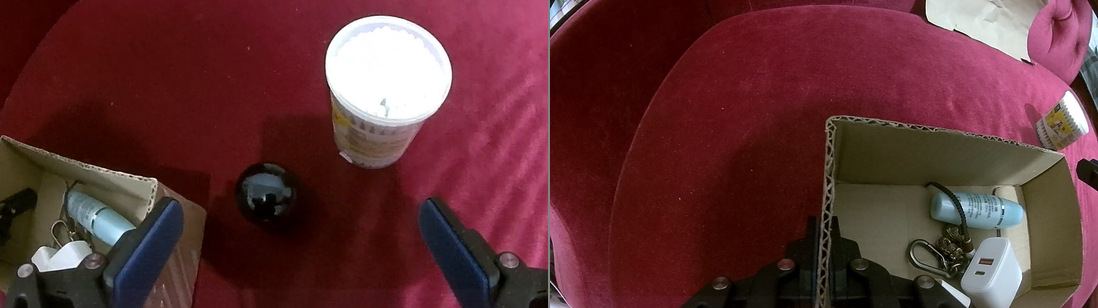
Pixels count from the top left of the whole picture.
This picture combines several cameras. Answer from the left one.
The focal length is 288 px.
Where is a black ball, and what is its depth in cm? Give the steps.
Location: (266, 199)
Opposite edges: (237, 180), (290, 206)
Span in the image = √((290 - 237)² + (206 - 180)²) = 59 px
Real span ≈ 3.3 cm
Distance from the camera = focal length × real span / span in the image = 288 × 3.3 / 59 = 16.1 cm
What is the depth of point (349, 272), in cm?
15.6
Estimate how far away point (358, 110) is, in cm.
12.5
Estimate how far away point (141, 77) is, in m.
0.247
